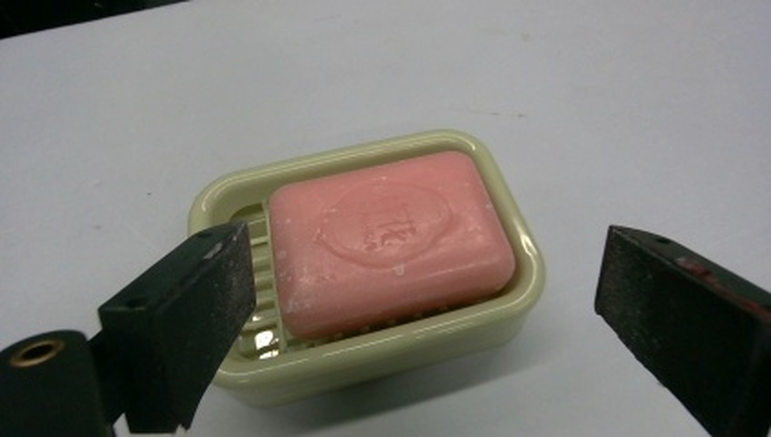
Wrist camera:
breadth of the pink soap at pixel column 391, row 250 ... 53 millimeters
range to the pink soap at pixel column 391, row 250 ... 127 millimeters
object length the pink soap at pixel column 391, row 250 ... 75 millimeters
estimated 3D distance, the soap dish at pixel column 279, row 368 to the pink soap at pixel column 391, row 250 ... 50 millimeters
